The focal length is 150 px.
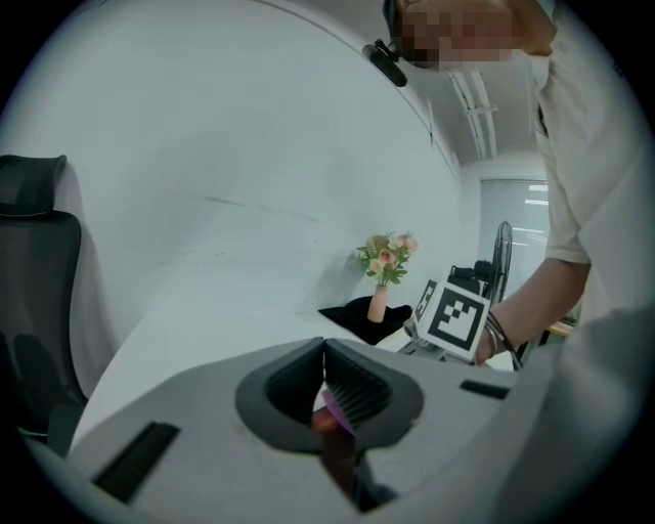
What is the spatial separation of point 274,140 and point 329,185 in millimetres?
222

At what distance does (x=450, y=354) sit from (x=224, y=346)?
375 millimetres

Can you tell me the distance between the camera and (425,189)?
0.942 meters

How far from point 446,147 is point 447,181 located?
0.525m

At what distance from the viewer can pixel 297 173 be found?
0.424 meters

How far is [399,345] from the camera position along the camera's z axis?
0.375m

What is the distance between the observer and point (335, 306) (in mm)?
587

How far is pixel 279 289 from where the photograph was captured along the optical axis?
1.476 ft

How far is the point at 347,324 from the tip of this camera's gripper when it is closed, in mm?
370

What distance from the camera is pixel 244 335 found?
316mm

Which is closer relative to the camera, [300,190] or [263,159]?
[263,159]

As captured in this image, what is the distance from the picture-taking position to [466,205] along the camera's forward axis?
1.718 m

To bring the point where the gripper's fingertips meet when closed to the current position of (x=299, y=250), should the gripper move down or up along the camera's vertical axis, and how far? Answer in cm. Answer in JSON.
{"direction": "up", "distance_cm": 8.8}

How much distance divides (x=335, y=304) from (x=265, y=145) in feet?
1.905

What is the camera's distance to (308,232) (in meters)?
0.477

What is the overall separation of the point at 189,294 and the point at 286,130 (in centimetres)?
53.5

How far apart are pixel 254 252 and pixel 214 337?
231 millimetres

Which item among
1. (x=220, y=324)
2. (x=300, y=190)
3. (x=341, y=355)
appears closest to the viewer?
(x=341, y=355)

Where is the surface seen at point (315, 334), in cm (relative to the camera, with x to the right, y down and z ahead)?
(-3.2, 19.4, 38.7)

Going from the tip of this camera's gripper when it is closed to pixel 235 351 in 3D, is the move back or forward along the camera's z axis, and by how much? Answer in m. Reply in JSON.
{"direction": "forward", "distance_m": 0.145}

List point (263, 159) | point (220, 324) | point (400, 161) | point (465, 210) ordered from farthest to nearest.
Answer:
1. point (465, 210)
2. point (400, 161)
3. point (263, 159)
4. point (220, 324)

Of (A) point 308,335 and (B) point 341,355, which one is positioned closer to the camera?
(B) point 341,355

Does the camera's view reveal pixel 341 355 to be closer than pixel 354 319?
Yes

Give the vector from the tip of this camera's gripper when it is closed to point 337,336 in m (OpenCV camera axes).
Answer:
(0.018, 0.149, 0.281)

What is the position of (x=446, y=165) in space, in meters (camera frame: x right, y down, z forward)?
(1.302, -1.056, 1.273)

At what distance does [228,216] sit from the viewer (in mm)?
341

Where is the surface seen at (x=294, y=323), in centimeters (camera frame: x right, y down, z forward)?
(-9.7, 18.1, 42.2)
